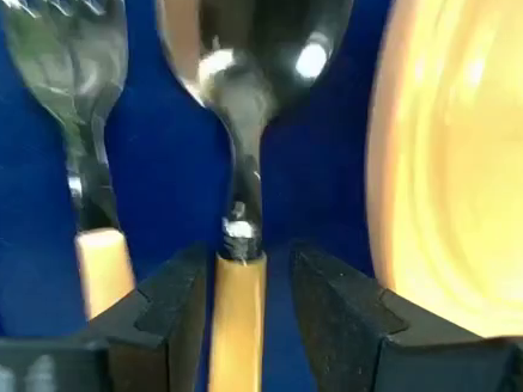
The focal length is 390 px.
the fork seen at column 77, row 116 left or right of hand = left
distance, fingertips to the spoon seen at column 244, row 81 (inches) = 1.9
